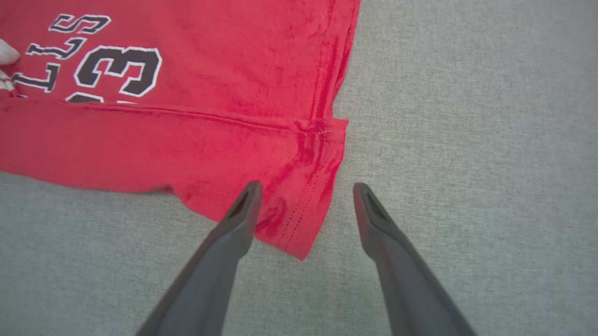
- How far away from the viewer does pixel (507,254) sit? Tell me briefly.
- About 137 millimeters.
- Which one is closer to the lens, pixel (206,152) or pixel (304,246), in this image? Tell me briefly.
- Going with pixel (304,246).
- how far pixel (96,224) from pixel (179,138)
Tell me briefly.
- Just about 88 millimeters.
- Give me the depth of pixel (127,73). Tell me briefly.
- The camera is 183 millimeters from pixel (127,73).
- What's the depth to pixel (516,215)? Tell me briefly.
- Approximately 141 millimeters.
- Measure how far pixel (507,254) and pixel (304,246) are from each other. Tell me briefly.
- Close to 127 millimeters.
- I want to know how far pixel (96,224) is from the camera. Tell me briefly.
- Pixel (96,224) sits about 162 millimeters away.
